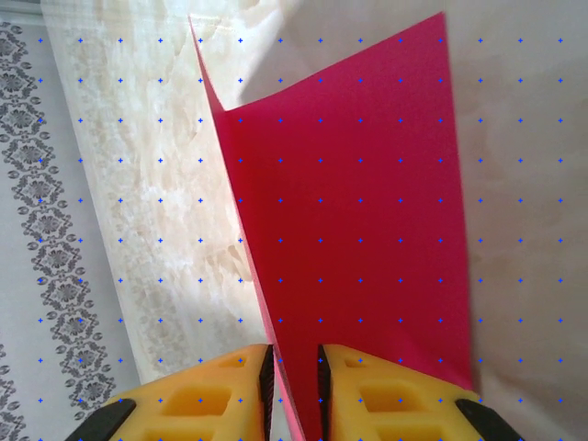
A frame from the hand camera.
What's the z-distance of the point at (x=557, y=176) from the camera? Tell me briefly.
Maybe 3 inches.

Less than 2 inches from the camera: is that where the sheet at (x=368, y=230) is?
No.

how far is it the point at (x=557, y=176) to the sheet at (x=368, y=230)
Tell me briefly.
It comes to 2 inches.

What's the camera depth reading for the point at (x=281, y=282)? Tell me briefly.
Roughly 6 inches.

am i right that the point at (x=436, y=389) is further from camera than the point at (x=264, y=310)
No.

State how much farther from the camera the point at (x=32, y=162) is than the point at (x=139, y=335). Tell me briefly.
The gap is 3 inches.

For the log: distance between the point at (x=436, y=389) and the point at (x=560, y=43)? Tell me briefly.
It comes to 3 inches.

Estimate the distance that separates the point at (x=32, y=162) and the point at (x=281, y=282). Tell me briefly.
Approximately 25 inches.

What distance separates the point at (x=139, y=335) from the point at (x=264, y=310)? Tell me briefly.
16 inches or so.

